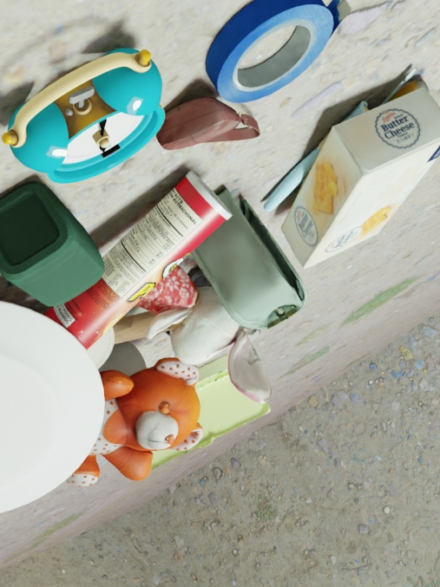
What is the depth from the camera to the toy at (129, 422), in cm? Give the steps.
Opposite edges: (70, 481), (198, 369)
Physical size parallel to the image plane: about 18.7 cm
Size in pixels = sqrt((198 - 70)^2 + (481 - 369)^2) = 170 px
Focal length: about 800 px
Distance from the camera = focal length * physical size / size in pixels = 800 * 18.7 / 170 = 88.0 cm
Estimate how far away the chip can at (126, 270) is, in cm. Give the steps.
Opposite edges: (67, 330), (212, 192)
Physical size parallel to the image plane: about 17.3 cm
Size in pixels = sqrt((212 - 67)^2 + (330 - 192)^2) = 200 px
Distance from the camera = focal length * physical size / size in pixels = 800 * 17.3 / 200 = 69.2 cm
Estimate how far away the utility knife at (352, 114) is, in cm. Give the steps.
Opposite edges: (300, 167), (412, 65)
Physical size parallel to the image plane: about 14.6 cm
Size in pixels = sqrt((412 - 300)^2 + (167 - 65)^2) = 151 px
Distance from the camera = focal length * physical size / size in pixels = 800 * 14.6 / 151 = 77.4 cm
